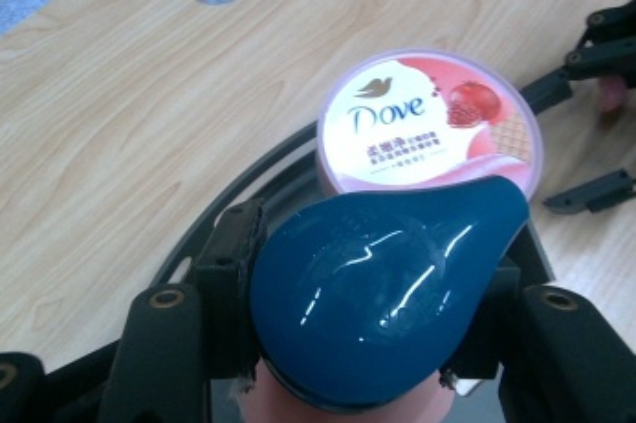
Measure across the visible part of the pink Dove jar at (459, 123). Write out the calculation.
Actual size ≈ 9.5 cm
Edge pixels: (320, 120), (538, 126)
Size in pixels = √((538 - 320)² + (126 - 120)²) = 218 px
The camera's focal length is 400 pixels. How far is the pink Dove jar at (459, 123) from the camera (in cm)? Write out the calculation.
Depth = focal length × actual size / size in pixels = 400 × 9.5 / 218 = 17.4 cm
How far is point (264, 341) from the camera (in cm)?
7.7
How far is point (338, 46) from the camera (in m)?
0.282
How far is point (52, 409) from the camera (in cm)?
6.3
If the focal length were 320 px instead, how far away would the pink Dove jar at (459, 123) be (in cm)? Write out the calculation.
Depth = focal length × actual size / size in pixels = 320 × 9.5 / 218 = 13.9 cm
